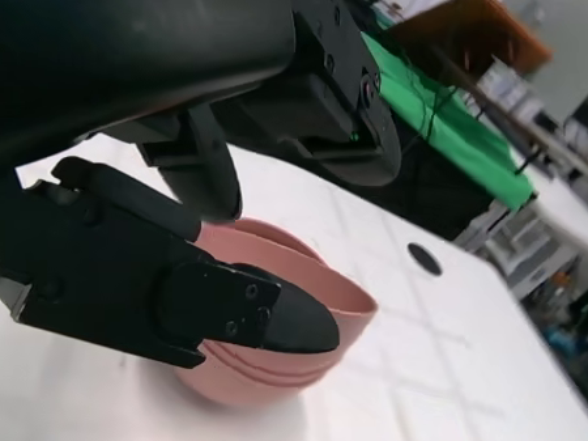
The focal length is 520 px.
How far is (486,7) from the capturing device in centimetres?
98.0

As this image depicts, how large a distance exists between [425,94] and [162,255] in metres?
0.961

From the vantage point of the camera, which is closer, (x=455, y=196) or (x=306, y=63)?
(x=306, y=63)

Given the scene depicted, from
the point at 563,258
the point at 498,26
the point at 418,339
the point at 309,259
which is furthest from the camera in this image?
the point at 563,258

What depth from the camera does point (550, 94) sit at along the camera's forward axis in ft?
4.284

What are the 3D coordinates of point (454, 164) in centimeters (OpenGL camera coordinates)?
(31.3, 11.1, -100.4)

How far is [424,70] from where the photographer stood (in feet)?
3.787

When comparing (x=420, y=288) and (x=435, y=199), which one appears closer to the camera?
(x=420, y=288)

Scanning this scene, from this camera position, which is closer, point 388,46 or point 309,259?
point 309,259

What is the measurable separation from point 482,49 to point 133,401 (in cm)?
98.6

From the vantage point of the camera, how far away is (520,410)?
54.6 cm

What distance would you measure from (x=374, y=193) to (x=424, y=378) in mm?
566

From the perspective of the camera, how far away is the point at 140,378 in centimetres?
30.5

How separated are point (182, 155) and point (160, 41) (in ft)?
0.234

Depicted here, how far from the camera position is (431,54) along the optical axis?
3.660 feet

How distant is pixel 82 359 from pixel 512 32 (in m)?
1.003

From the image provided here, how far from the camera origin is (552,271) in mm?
1413

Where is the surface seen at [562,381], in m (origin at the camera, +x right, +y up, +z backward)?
(0.346, -0.207, -0.665)

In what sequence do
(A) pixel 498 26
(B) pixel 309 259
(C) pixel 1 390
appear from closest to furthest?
(C) pixel 1 390 < (B) pixel 309 259 < (A) pixel 498 26

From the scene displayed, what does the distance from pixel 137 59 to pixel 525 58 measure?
3.696 feet

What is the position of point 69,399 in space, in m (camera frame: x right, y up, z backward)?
(-0.115, -0.092, -0.271)

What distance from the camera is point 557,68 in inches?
51.37

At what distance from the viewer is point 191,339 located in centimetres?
11.5
